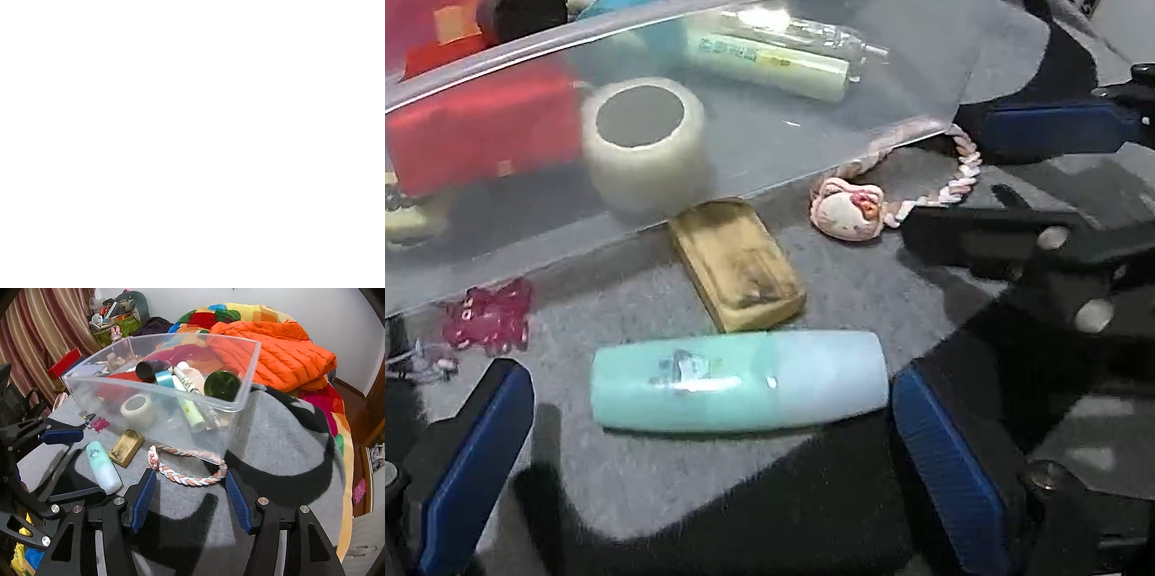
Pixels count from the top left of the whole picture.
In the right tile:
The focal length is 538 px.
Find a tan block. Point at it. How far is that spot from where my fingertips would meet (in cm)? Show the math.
Where the fingertips would meet: pixel (713, 362), depth ≈ 13.1 cm
Tan block: pixel (737, 264), depth ≈ 14.3 cm
Ahead = object depth − fingertip depth = 14.3 − 13.1 = 1.2 cm
Right of the fingertips ≈ 0.6 cm
Down from the fingertips ≈ -2.4 cm
Straight-line distance = √(ahead² + right² + down²) = √(1.2² + 0.6² + (-2.4)²) = 2.7 cm
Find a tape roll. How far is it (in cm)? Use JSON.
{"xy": [645, 141], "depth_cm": 12.8}
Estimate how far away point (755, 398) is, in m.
0.12
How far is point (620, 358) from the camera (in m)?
0.12
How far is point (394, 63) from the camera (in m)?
0.22
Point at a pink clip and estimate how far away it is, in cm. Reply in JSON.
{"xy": [489, 320], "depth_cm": 14.2}
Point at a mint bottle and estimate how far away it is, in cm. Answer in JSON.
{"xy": [741, 381], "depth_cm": 12.0}
